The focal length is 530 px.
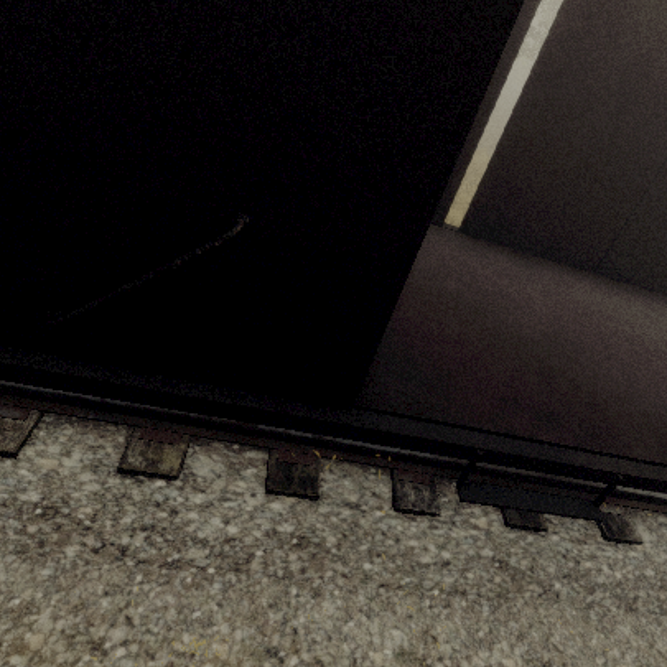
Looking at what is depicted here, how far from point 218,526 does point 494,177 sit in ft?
14.7

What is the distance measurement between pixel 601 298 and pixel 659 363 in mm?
1148

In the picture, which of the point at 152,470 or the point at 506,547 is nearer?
the point at 152,470

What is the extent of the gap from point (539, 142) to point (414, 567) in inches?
176

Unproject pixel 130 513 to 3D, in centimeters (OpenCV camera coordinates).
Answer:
(-132, 121, 372)

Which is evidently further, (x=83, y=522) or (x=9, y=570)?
(x=83, y=522)

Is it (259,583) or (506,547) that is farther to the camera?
(506,547)

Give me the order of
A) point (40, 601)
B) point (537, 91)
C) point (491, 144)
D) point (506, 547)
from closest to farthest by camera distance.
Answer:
point (40, 601)
point (506, 547)
point (537, 91)
point (491, 144)

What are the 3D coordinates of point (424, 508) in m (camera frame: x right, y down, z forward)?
(0.77, 1.44, 4.26)

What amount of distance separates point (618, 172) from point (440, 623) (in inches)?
199

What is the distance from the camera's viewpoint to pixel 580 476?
3375 mm

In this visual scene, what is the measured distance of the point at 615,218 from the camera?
6000mm

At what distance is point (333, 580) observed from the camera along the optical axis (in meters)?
3.79

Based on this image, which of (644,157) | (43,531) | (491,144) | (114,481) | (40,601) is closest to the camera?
(40,601)

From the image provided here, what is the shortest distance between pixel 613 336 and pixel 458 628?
3.17 m

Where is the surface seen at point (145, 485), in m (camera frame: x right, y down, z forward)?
(-1.29, 1.07, 3.89)

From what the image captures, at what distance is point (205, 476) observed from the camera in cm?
406

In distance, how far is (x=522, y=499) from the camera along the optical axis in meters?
3.39

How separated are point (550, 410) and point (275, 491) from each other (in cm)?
215

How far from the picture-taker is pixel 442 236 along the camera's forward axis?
5.84 m

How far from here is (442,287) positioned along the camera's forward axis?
482cm

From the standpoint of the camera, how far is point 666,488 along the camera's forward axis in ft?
11.4

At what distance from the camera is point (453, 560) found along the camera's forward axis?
4.06m
